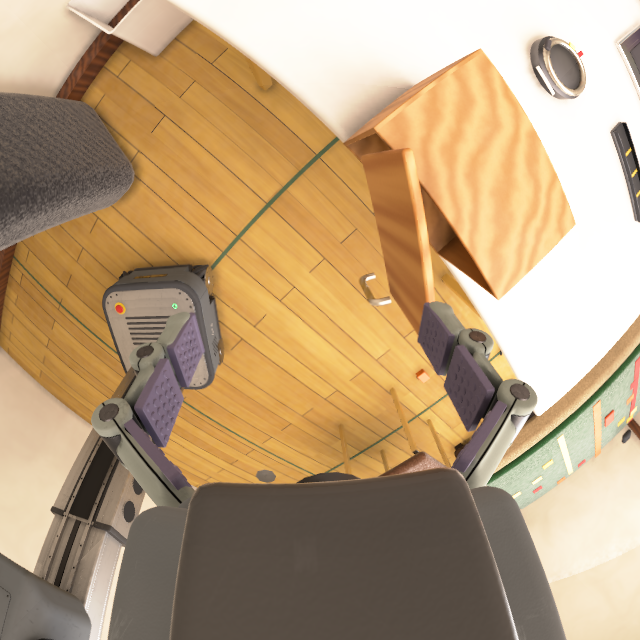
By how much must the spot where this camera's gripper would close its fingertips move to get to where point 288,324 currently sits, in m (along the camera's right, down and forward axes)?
(-0.131, 0.016, 1.149)

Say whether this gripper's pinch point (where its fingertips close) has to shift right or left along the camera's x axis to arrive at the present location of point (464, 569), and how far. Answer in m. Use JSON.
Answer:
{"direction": "right", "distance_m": 0.018}

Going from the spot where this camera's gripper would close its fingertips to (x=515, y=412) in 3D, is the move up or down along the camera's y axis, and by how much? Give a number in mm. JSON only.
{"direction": "down", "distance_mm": 26}

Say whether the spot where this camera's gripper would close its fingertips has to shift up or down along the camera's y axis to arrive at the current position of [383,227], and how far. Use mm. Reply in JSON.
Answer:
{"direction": "up", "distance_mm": 92}

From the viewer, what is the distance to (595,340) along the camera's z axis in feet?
1.713

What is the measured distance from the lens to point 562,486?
6.356 feet

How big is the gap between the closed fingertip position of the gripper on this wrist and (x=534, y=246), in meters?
0.246

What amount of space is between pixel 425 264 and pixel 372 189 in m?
0.118

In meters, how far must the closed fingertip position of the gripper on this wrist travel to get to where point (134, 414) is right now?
0.085

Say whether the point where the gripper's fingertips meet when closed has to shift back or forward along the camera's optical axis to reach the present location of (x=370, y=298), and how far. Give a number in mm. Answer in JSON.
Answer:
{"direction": "forward", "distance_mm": 175}

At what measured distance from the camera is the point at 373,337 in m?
1.350

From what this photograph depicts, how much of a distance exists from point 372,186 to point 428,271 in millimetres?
119

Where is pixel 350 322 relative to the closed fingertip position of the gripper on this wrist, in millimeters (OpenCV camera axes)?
(137, 8, 1165)

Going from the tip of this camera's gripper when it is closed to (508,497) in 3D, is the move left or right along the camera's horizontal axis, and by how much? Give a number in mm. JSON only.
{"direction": "right", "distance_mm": 40}

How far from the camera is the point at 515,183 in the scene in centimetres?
20.8

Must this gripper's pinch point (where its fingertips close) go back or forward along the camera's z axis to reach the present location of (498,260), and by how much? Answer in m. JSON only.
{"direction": "forward", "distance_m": 0.103}

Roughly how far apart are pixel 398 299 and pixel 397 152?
0.545 feet

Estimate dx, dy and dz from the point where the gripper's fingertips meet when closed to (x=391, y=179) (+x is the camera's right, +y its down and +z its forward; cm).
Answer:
(5.6, -10.5, 5.9)

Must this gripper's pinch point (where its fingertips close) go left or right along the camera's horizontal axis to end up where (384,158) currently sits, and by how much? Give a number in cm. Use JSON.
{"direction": "right", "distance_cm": 5.2}

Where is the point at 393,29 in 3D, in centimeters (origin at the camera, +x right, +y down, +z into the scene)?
(9.3, -36.9, 24.8)
